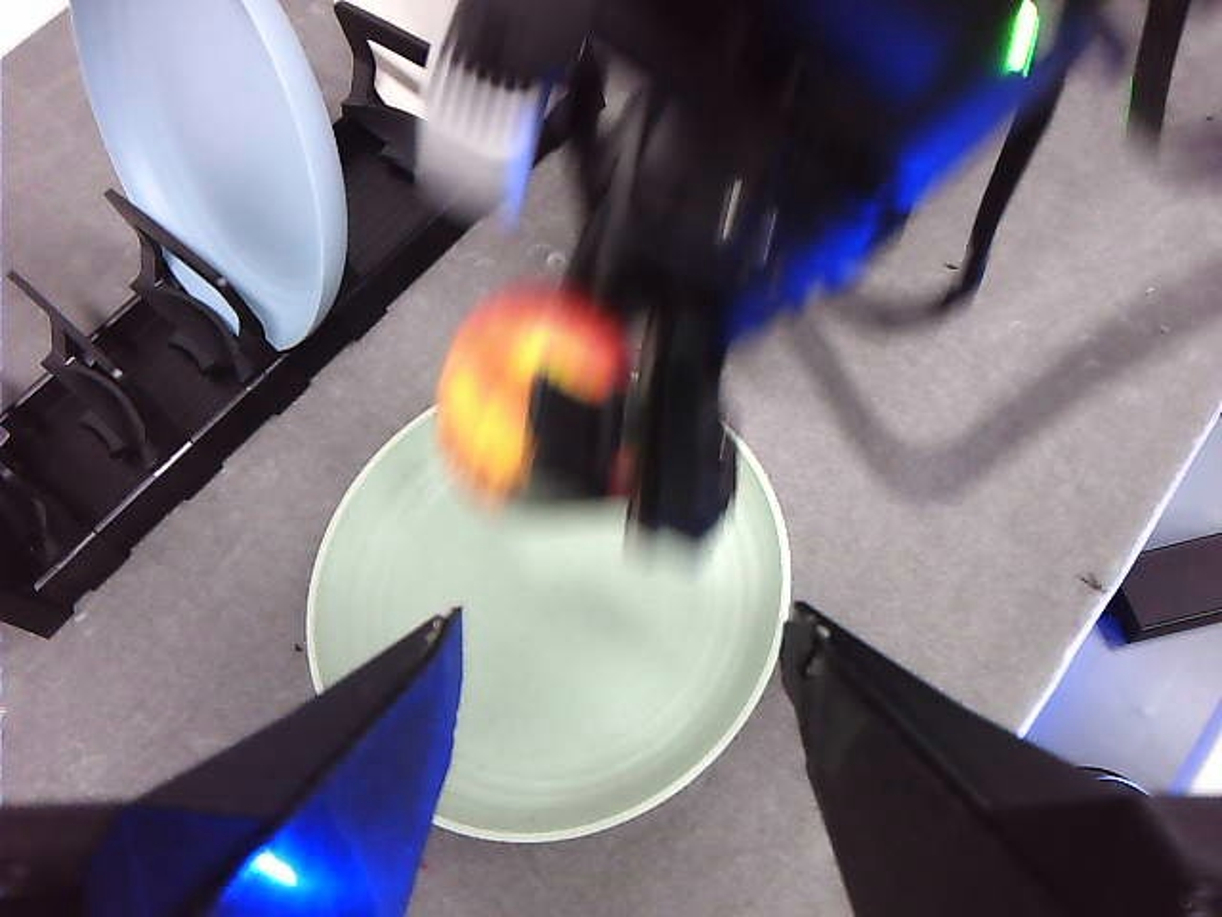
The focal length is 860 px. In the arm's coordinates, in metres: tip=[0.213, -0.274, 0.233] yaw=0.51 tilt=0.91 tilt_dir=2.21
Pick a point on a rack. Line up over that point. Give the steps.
Rack: at (115, 440)
Going straight down, the gripper lands at: (733, 834)
Offset right in the image ≈ -0.291 m
Offset up in the image ≈ 0.189 m
Image right, in the arm's axes = (cos(yaw), sin(yaw)) = (cos(0.51), sin(0.51)) = (0.873, 0.488)
Image up, in the arm's axes = (-sin(yaw), cos(yaw)) = (-0.488, 0.873)
Move = offset right × image right + offset up × image up = -0.291 × (0.873, 0.488) + 0.189 × (-0.488, 0.873) = (-0.346, 0.023) m
Target = tip + move = (0.213, -0.274) + (-0.346, 0.023) = (-0.133, -0.251) m
Distance to move = √((-0.346)² + 0.023²) = 0.347 m
Already lined up (within 0.02 m)? 0.347 ≥ 0.02, so no
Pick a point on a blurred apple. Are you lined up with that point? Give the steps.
Blurred apple: at (516, 383)
Going straight down, the gripper lands at: (733, 834)
Offset right in the image ≈ -0.033 m
Offset up in the image ≈ 0.082 m
Image right, in the arm's axes = (cos(yaw), sin(yaw)) = (cos(0.51), sin(0.51)) = (0.873, 0.488)
Image up, in the arm's axes = (-sin(yaw), cos(yaw)) = (-0.488, 0.873)
Move = offset right × image right + offset up × image up = -0.033 × (0.873, 0.488) + 0.082 × (-0.488, 0.873) = (-0.069, 0.055) m
Target = tip + move = (0.213, -0.274) + (-0.069, 0.055) = (0.144, -0.219) m
Distance to move = √((-0.069)² + 0.055²) = 0.088 m
Lined up (within 0.02 m)? 0.088 ≥ 0.02, so no
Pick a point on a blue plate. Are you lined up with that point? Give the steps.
Blue plate: at (210, 153)
Going straight down, the gripper lands at: (733, 834)
Offset right in the image ≈ -0.222 m
Offset up in the image ≈ 0.301 m
Image right, in the arm's axes = (cos(yaw), sin(yaw)) = (cos(0.51), sin(0.51)) = (0.873, 0.488)
Image up, in the arm's axes = (-sin(yaw), cos(yaw)) = (-0.488, 0.873)
Move = offset right × image right + offset up × image up = -0.222 × (0.873, 0.488) + 0.301 × (-0.488, 0.873) = (-0.341, 0.154) m
Target = tip + move = (0.213, -0.274) + (-0.341, 0.154) = (-0.128, -0.120) m
Distance to move = √((-0.341)² + 0.154²) = 0.374 m
Lined up (within 0.02 m)? 0.374 ≥ 0.02, so no
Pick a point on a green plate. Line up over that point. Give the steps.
Green plate: at (554, 707)
Going straight down, the gripper lands at: (733, 834)
Offset right in the image ≈ -0.066 m
Offset up in the image ≈ 0.047 m
Image right, in the arm's axes = (cos(yaw), sin(yaw)) = (cos(0.51), sin(0.51)) = (0.873, 0.488)
Image up, in the arm's axes = (-sin(yaw), cos(yaw)) = (-0.488, 0.873)
Move = offset right × image right + offset up × image up = -0.066 × (0.873, 0.488) + 0.047 × (-0.488, 0.873) = (-0.081, 0.009) m
Target = tip + move = (0.213, -0.274) + (-0.081, 0.009) = (0.132, -0.265) m
Distance to move = √((-0.081)² + 0.009²) = 0.081 m
Already lined up (within 0.02 m)? 0.081 ≥ 0.02, so no
